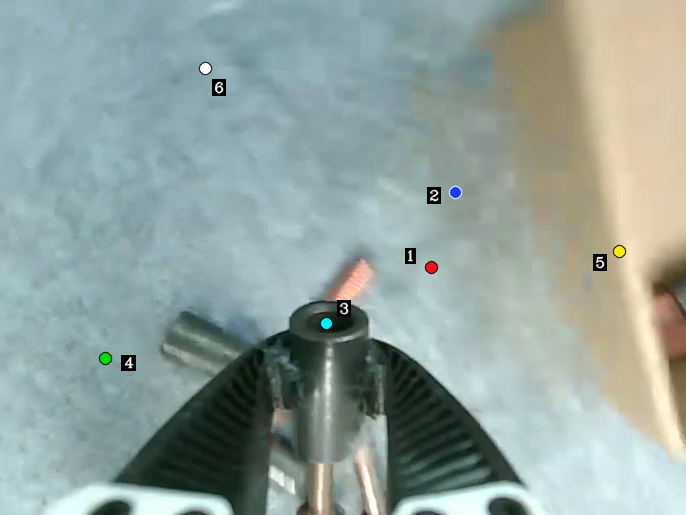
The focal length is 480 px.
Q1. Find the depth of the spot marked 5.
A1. Approx. 0.138 m.

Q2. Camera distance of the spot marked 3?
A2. Approx. 0.117 m.

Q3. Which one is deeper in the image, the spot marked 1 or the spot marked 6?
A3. The spot marked 1.

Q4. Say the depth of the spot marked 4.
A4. Approx. 0.182 m.

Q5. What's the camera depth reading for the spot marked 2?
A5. Approx. 0.175 m.

